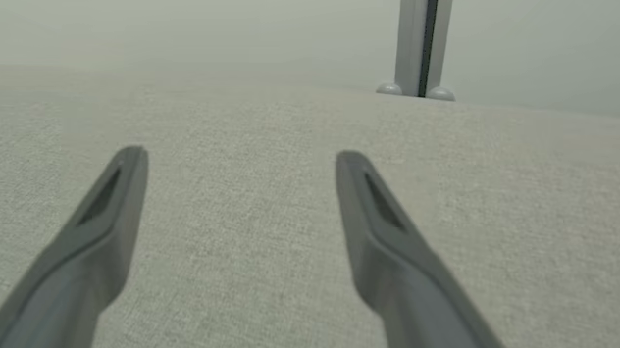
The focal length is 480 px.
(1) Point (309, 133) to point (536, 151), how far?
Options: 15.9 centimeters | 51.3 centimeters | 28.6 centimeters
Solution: 15.9 centimeters
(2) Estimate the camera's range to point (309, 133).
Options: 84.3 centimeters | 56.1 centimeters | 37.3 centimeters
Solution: 37.3 centimeters
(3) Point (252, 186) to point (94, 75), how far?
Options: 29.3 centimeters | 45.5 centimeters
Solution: 29.3 centimeters
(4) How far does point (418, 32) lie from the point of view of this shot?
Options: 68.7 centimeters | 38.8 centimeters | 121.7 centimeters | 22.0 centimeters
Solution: 68.7 centimeters
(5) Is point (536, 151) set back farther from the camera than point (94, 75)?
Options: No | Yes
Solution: No
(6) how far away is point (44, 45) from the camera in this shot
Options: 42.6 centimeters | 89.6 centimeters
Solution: 89.6 centimeters
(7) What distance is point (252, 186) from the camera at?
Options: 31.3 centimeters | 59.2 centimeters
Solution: 31.3 centimeters
